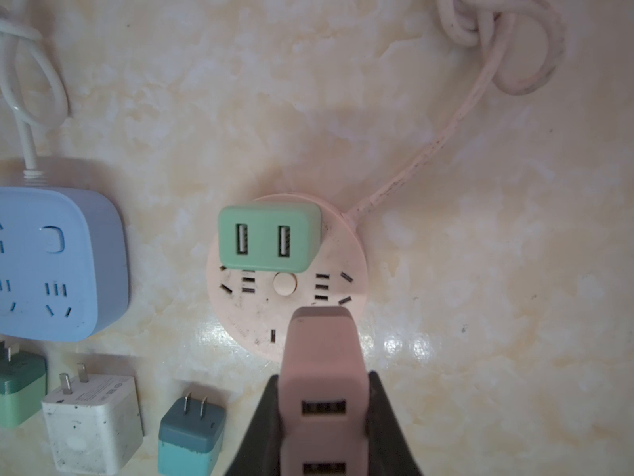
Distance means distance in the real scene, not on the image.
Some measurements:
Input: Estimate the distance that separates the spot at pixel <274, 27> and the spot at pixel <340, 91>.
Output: 0.055 metres
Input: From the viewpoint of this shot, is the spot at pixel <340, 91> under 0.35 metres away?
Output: Yes
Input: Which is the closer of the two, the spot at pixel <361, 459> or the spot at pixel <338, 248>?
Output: The spot at pixel <361, 459>
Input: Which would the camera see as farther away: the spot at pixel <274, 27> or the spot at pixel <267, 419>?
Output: The spot at pixel <274, 27>
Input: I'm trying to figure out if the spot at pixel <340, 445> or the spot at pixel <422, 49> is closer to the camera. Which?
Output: The spot at pixel <340, 445>
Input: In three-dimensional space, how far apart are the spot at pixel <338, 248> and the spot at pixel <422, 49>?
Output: 0.123 metres
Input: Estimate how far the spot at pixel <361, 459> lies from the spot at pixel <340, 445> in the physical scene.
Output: 0.016 metres
